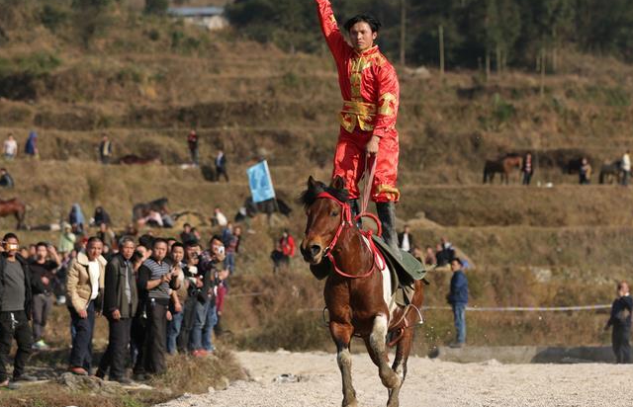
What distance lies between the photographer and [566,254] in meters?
47.0

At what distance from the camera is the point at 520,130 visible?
70595 millimetres

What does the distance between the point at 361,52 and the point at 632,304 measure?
562 inches

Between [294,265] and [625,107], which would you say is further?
[625,107]

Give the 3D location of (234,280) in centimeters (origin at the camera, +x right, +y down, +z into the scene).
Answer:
(-223, 210, 3659)

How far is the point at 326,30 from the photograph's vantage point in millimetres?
13521

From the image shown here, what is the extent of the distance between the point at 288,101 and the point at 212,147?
882 centimetres

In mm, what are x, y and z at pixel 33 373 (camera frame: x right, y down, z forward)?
(-4213, 2538, 19921)

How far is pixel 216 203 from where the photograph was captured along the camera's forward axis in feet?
172

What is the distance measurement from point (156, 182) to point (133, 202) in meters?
2.05

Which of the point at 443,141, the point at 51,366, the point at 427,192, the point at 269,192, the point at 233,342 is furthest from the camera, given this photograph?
the point at 443,141

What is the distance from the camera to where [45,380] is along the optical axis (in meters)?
18.5

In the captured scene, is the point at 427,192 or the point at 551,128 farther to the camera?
the point at 551,128

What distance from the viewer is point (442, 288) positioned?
36882mm

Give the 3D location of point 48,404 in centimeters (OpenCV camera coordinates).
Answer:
(-326, 246, 1634)

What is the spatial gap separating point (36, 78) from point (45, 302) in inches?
1978

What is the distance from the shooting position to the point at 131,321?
19430mm

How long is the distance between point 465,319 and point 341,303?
61.3ft

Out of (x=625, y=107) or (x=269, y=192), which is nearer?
(x=269, y=192)

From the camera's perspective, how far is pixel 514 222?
5307 centimetres

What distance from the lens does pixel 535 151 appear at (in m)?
64.5

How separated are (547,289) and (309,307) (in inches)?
353

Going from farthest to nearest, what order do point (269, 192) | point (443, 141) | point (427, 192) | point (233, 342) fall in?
point (443, 141), point (427, 192), point (269, 192), point (233, 342)
